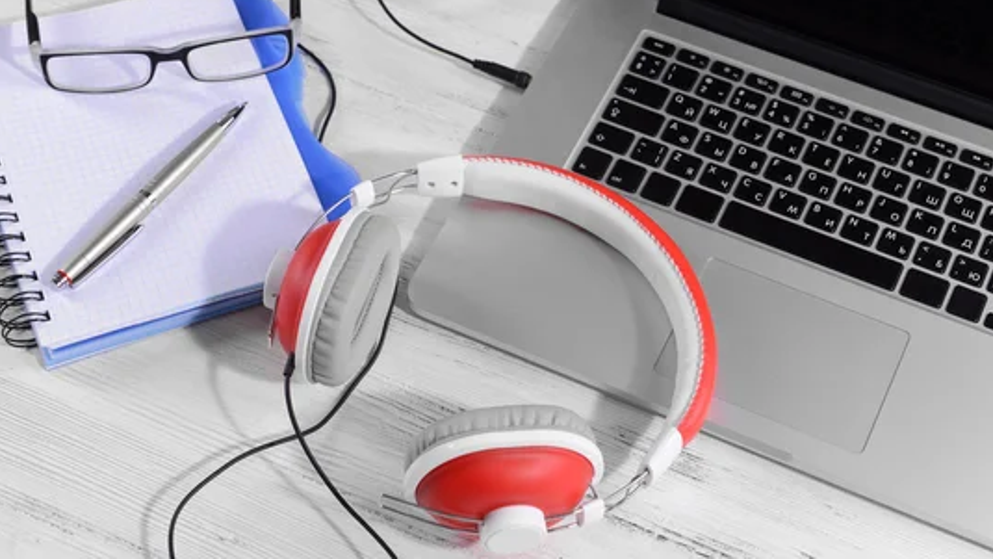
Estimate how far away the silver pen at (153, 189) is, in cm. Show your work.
Edge pixels: (60, 288), (247, 105)
Actual size across the line of sight ≈ 13.2 cm
Size in pixels = √((247 - 60)² + (288 - 105)²) = 262 px
Focal length ≈ 2530 px
Depth = focal length × actual size / size in pixels = 2530 × 13.2 / 262 = 127.5 cm
